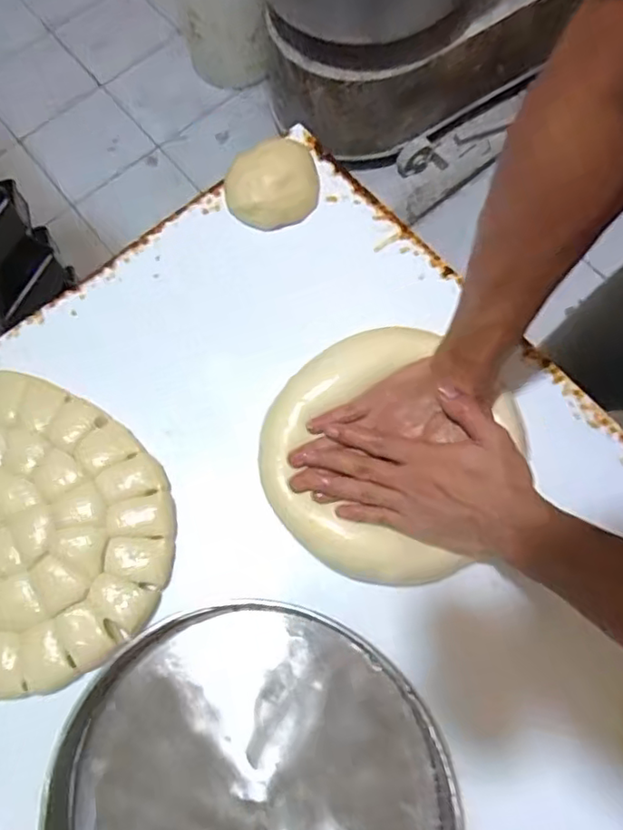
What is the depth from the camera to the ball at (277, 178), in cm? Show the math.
Edge pixels: (223, 184), (320, 184)
True size parallel to the image plane: about 10.8 cm
Apparent size = 320 - 223 = 97 px
Focal length: about 600 px
Distance from the camera = focal length * true size / apparent size = 600 * 10.8 / 97 = 66.8 cm
